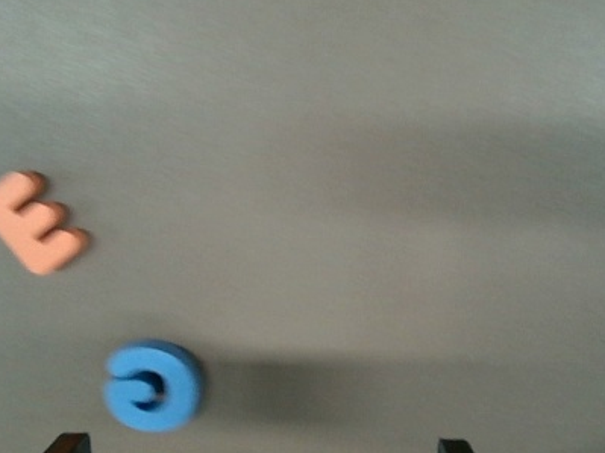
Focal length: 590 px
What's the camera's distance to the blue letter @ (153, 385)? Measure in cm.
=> 20.3 cm
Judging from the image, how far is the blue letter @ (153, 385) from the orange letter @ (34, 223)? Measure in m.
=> 0.068 m
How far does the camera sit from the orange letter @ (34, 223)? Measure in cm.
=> 19.2 cm
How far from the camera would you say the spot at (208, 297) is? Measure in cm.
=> 20.2 cm
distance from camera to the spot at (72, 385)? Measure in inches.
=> 8.3 in
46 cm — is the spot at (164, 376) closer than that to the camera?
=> yep
